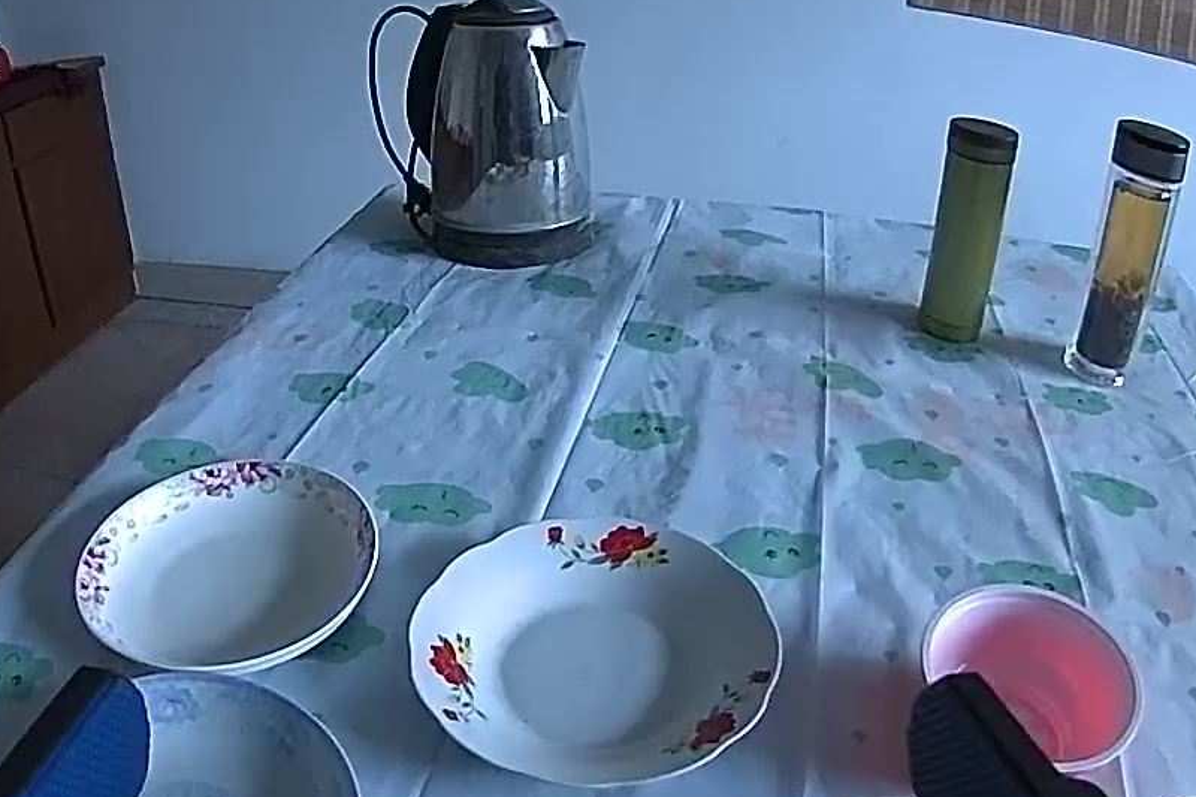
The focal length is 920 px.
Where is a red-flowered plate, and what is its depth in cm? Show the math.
Pixel: (577, 654)
Endpoints: (411, 652), (779, 652)
Size in pixels = 779 - 411 = 368 px
Physical size ≈ 17.6 cm
Distance = focal length * physical size / size in pixels = 920 * 17.6 / 368 = 44.0 cm
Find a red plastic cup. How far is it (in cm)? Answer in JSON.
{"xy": [1035, 648], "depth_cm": 40.3}
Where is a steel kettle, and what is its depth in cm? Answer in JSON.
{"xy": [495, 81], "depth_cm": 80.0}
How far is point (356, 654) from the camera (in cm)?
45.7
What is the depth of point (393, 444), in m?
0.617
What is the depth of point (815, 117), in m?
1.961
